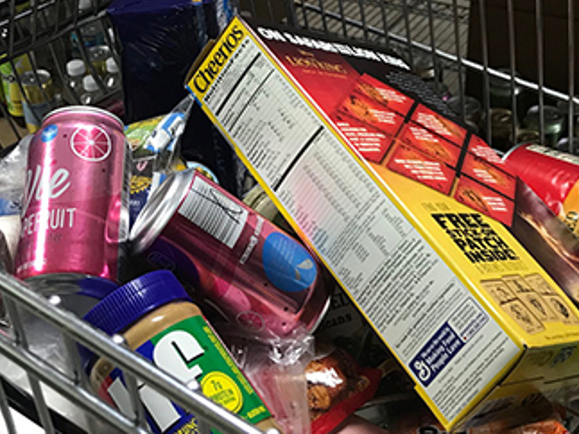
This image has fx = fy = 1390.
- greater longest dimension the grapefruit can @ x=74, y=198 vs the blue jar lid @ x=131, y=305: the grapefruit can
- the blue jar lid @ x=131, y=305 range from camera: 0.78 meters
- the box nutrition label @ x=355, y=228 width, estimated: 0.05 meters
